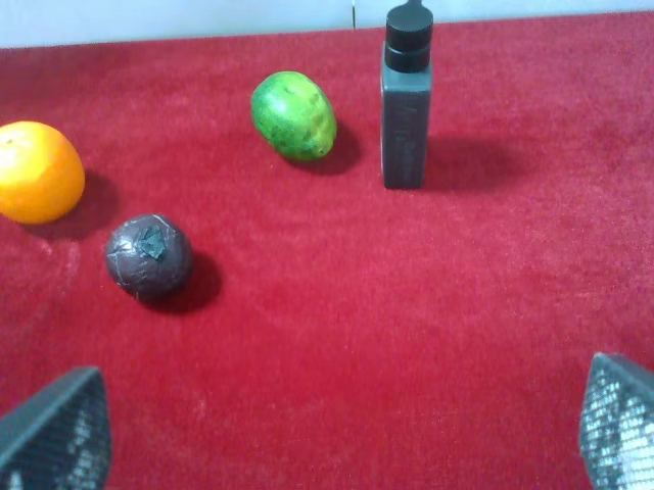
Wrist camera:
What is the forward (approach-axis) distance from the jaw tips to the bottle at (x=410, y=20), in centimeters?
34.4 centimeters
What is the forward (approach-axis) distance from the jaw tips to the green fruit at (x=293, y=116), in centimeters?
39.8 centimeters
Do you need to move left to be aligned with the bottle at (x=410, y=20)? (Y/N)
N
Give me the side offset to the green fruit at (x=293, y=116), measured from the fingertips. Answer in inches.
0.7 inches left
